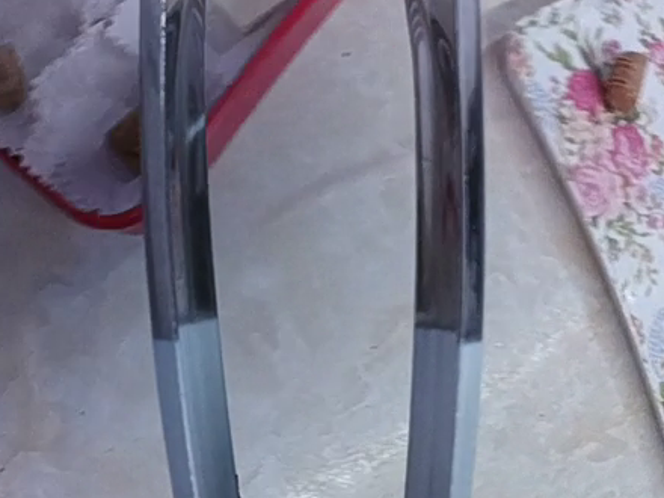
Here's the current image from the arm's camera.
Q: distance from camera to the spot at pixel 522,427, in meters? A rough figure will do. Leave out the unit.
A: 0.23
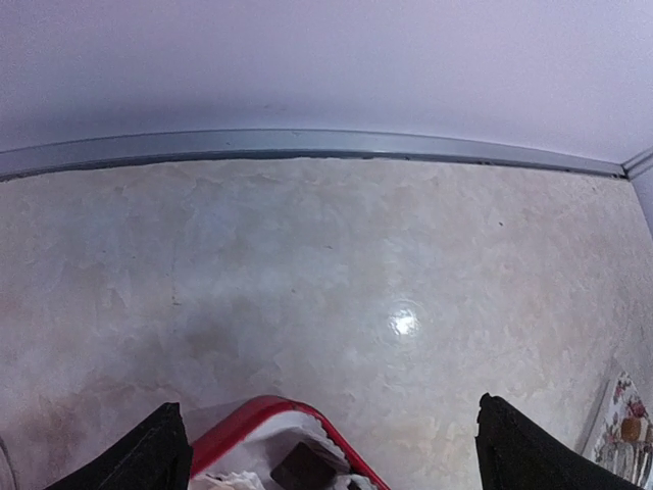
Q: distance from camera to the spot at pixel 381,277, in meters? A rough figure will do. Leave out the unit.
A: 0.25
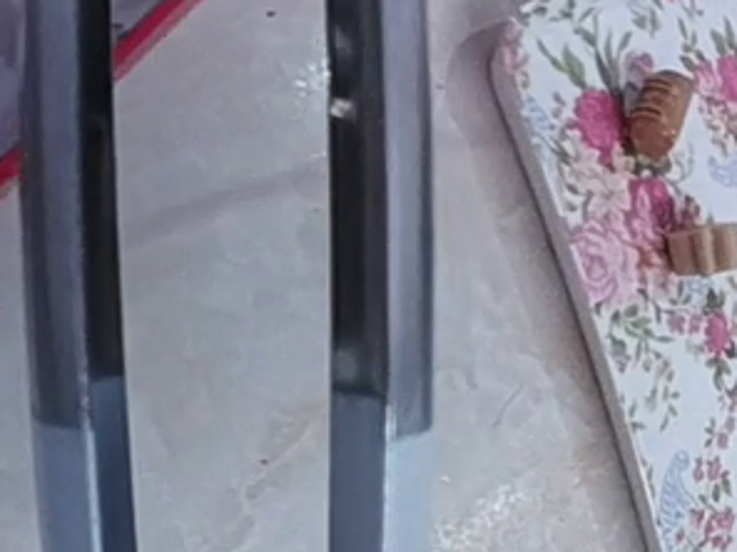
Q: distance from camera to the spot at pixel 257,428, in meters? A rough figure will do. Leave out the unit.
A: 0.23
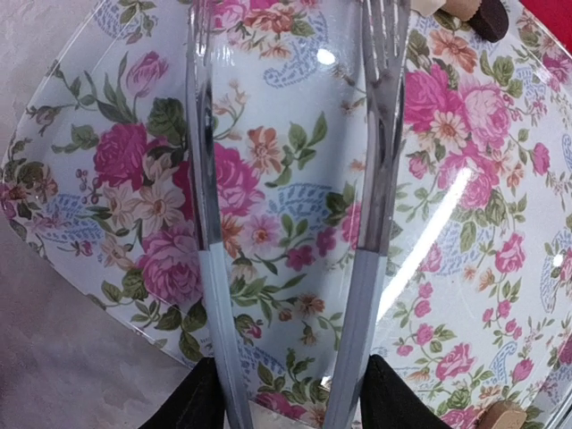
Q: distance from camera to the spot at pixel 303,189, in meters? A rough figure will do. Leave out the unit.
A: 0.11
